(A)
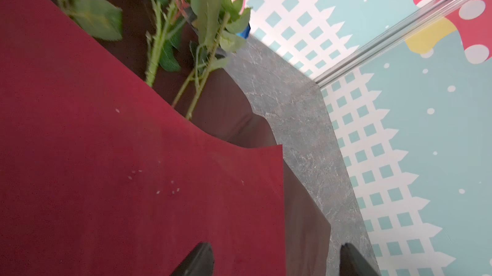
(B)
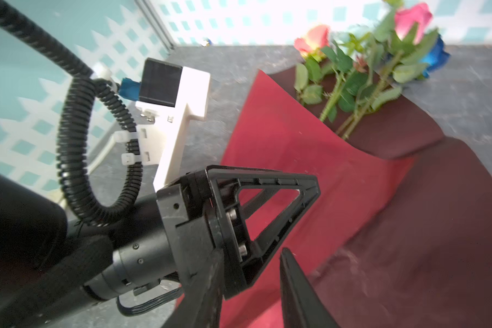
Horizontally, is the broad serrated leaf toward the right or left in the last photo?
right
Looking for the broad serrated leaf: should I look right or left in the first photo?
left
